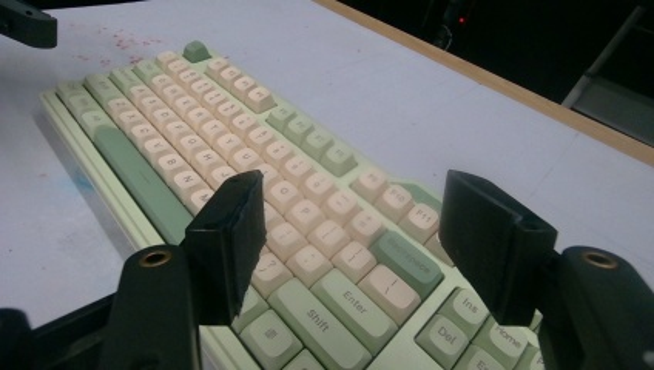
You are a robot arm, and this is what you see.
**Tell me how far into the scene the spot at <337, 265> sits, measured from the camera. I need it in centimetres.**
17.0 cm

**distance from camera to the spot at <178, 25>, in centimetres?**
40.7 cm

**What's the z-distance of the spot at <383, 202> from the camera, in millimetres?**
195 mm

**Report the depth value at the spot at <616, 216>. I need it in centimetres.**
27.1 cm

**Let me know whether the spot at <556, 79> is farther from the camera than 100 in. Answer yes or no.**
no

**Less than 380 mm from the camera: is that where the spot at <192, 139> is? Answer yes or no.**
yes

